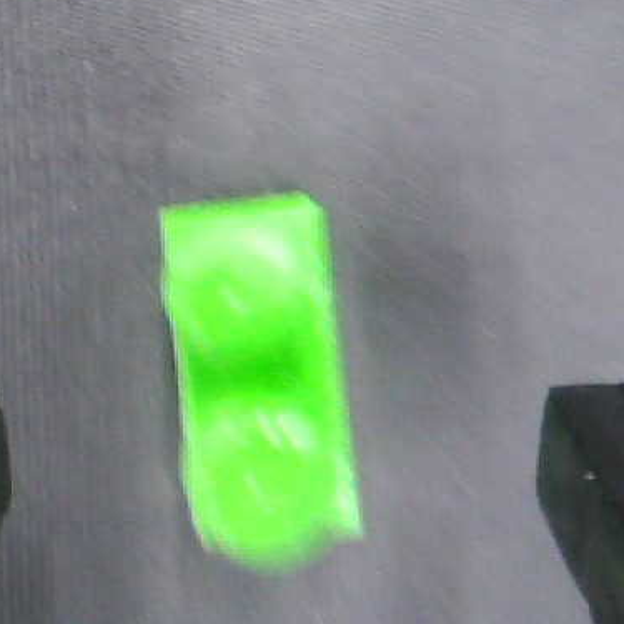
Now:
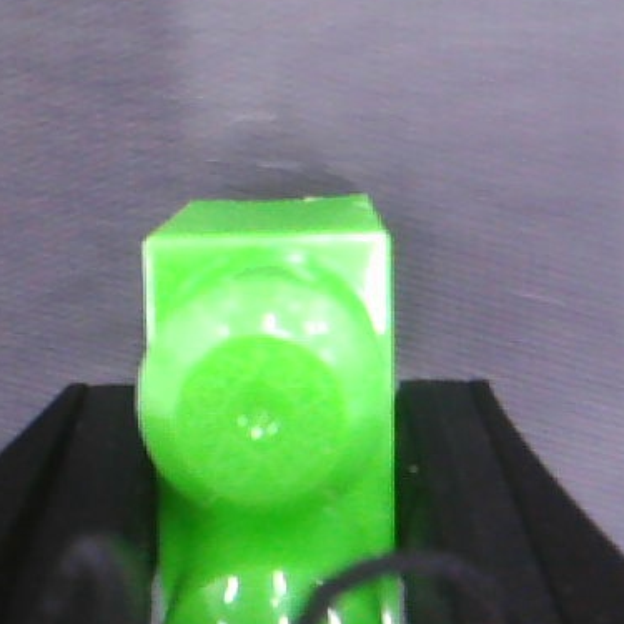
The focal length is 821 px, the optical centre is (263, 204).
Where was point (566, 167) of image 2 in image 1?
[521, 233]
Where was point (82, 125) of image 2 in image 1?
[174, 199]
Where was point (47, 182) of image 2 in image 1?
[147, 240]
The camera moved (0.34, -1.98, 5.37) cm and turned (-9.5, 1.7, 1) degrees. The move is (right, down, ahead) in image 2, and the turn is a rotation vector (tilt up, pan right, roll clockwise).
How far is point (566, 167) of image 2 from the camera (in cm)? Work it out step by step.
Same point in image 1: (521, 233)
Lens distortion: small
Without the rotation = (521, 233) rotated by (9.5, -1.7, -1) degrees = (496, 92)
Shift in y = 92 - 167 = -75 px
Pixels from centre = 92 - 204 = -112 px
Depth = (focal length * move down - pixels from centre * move ahead) / shift = (821 * (-1.98) - (-112) * 5.37) / (-75) = (-1625.58 - (-601.44)) / (-75) = -1024.14 / (-75) = 13.7 cm
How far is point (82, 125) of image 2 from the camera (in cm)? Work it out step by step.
Same point in image 1: (174, 199)
Lens distortion: small
Without the rotation = (174, 199) rotated by (9.5, -1.7, -1) degrees = (146, 63)
Shift in x = 146 - 82 = 64 px
Pixels from centre = 146 - 263 = -117 px
Depth = (focal length * move right - pixels from centre * move ahead) / shift = (821 * 0.34 - (-117) * 5.37) / 64 = (279.14 - (-628.29)) / 64 = 907.43 / 64 = 14.2 cm
